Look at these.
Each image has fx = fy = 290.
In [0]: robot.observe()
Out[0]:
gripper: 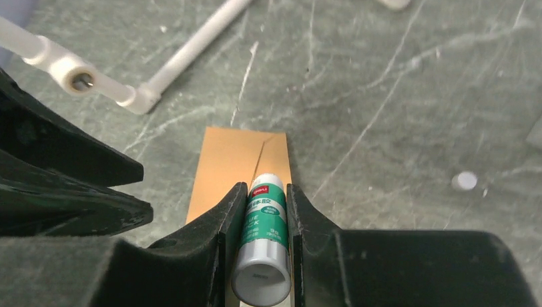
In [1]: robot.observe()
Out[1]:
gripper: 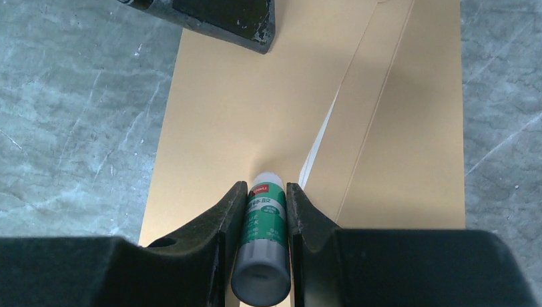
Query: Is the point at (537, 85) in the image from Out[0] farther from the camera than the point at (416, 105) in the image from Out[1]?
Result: Yes.
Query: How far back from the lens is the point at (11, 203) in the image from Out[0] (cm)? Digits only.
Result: 11.9
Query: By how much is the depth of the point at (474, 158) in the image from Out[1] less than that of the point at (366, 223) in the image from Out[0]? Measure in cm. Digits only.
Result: 19.9
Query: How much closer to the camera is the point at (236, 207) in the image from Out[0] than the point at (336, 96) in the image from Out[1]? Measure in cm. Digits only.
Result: 4.3
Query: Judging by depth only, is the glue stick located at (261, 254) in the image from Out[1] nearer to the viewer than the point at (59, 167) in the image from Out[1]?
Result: Yes.
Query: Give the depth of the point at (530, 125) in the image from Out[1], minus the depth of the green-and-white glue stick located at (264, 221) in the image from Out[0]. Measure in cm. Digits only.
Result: 3.7
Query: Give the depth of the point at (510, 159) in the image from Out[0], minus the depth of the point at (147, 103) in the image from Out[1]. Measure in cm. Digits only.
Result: 16.6
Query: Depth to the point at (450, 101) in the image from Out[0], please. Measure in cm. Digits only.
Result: 36.1
